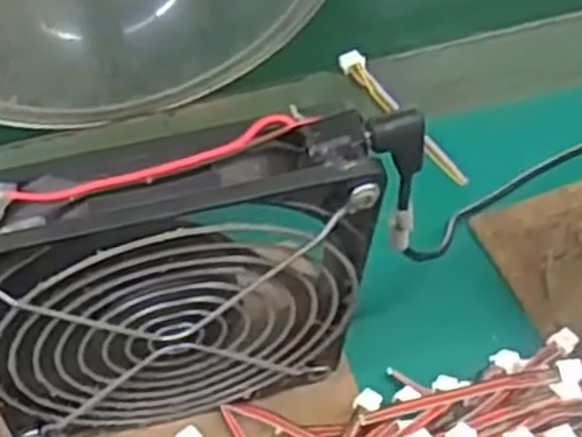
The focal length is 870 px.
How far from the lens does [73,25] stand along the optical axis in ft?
1.181

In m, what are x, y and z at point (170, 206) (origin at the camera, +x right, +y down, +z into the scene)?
(-0.030, -0.003, 0.218)

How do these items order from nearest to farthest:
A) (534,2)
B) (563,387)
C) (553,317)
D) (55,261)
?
1. (55,261)
2. (563,387)
3. (553,317)
4. (534,2)

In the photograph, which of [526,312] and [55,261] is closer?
[55,261]

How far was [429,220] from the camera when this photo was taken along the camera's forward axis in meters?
0.378

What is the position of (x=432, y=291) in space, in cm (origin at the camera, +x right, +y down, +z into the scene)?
(5.6, 3.0, 36.0)

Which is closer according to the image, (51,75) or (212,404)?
(212,404)

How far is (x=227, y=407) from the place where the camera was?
12.24 inches

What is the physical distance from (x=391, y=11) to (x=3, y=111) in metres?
0.202

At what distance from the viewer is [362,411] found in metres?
0.302

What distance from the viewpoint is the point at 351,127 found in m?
0.228

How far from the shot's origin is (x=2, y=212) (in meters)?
0.222

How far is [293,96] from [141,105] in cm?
6.9

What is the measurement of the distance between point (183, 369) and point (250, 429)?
4.6cm

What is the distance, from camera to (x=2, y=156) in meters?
0.385

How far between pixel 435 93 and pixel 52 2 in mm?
180

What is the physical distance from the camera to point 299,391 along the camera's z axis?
1.045 ft

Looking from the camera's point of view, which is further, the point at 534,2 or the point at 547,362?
the point at 534,2

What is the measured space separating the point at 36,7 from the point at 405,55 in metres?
0.180

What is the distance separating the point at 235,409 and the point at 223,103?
0.511 feet

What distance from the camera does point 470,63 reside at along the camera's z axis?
0.436 metres

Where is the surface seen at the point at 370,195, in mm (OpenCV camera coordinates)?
(20, -5, 230)

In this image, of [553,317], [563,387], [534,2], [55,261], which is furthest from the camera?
[534,2]
